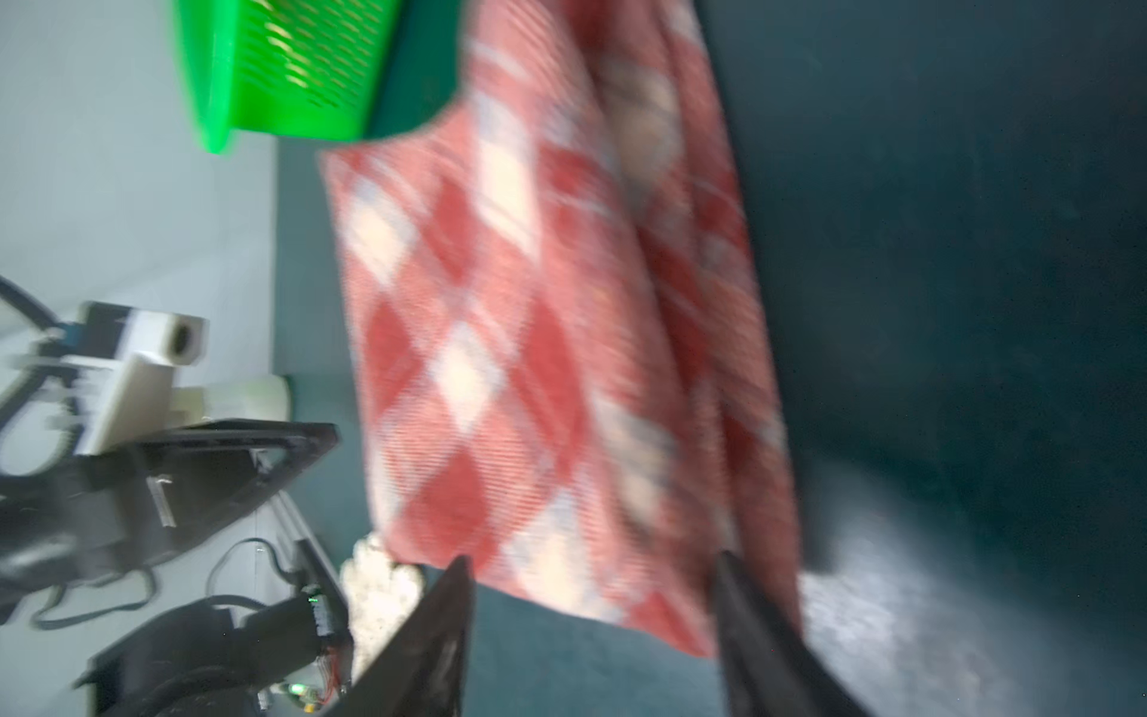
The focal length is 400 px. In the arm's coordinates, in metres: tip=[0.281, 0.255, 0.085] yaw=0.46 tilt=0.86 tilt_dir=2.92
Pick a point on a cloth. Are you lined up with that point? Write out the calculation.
Cloth: pixel (571, 409)
Going straight down, the gripper lands at: (716, 496)
Offset right in the image: about -0.033 m
Offset up in the image: about 0.033 m
Image right, in the arm's axes = (cos(yaw), sin(yaw)) = (cos(0.46), sin(0.46)) = (0.896, 0.444)
Image up, in the arm's axes = (-sin(yaw), cos(yaw)) = (-0.444, 0.896)
Move = offset right * image right + offset up * image up = -0.033 * (0.896, 0.444) + 0.033 * (-0.444, 0.896) = (-0.044, 0.015) m
New position = tip + move = (0.281, 0.255) + (-0.044, 0.015) = (0.237, 0.270) m
Distance to move = sqrt((-0.044)^2 + 0.015^2) = 0.046 m
Lined up (within 0.02 m)? 0.046 >= 0.02, so no
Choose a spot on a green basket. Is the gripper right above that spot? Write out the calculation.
Green basket: pixel (281, 61)
Going straight down, the gripper lands at: (716, 496)
Offset right in the image: about -0.257 m
Offset up in the image: about 0.232 m
Image right, in the arm's axes = (cos(yaw), sin(yaw)) = (cos(0.46), sin(0.46)) = (0.896, 0.444)
Image up, in the arm's axes = (-sin(yaw), cos(yaw)) = (-0.444, 0.896)
Move = offset right * image right + offset up * image up = -0.257 * (0.896, 0.444) + 0.232 * (-0.444, 0.896) = (-0.333, 0.094) m
New position = tip + move = (0.281, 0.255) + (-0.333, 0.094) = (-0.052, 0.349) m
Distance to move = sqrt((-0.333)^2 + 0.094^2) = 0.346 m
Lined up (within 0.02 m)? 0.346 >= 0.02, so no
